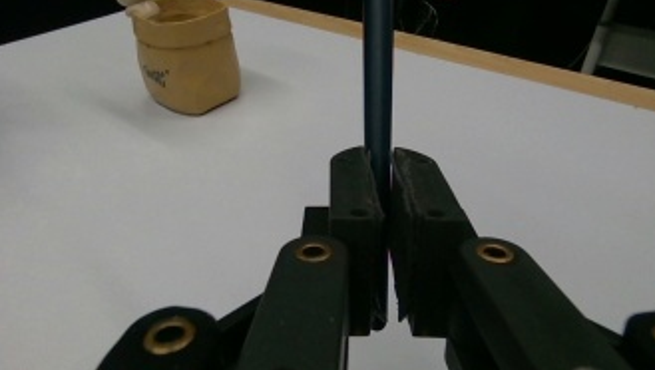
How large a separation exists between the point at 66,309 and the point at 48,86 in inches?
11.06

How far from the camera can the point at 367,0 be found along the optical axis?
0.293 feet

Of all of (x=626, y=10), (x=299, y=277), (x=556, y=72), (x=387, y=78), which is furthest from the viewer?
(x=626, y=10)

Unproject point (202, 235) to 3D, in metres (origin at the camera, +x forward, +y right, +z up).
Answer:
(0.244, -0.069, -0.028)

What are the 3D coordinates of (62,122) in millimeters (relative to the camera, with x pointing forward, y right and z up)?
(350, -212, 50)

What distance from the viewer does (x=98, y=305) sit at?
0.691 ft

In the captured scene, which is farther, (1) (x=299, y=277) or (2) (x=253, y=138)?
(2) (x=253, y=138)

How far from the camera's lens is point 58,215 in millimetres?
262

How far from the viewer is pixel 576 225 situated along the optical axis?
23.9 cm

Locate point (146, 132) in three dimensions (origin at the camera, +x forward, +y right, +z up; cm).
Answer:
(33.5, -13.9, 4.1)

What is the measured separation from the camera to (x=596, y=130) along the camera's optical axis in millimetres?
315

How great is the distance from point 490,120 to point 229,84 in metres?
0.211

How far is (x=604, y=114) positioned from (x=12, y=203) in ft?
1.390

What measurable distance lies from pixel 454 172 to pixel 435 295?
21.4 cm

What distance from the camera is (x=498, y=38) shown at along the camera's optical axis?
5.431 feet

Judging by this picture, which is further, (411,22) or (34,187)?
(411,22)

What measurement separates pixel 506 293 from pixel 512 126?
0.293 meters

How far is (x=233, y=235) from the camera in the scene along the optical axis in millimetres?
243

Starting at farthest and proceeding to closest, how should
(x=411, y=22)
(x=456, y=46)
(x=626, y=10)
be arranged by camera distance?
1. (x=411, y=22)
2. (x=626, y=10)
3. (x=456, y=46)

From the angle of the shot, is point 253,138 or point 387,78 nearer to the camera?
point 387,78

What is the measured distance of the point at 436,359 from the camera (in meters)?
0.181

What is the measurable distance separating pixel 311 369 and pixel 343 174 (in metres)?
0.048

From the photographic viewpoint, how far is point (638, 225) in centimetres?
23.6
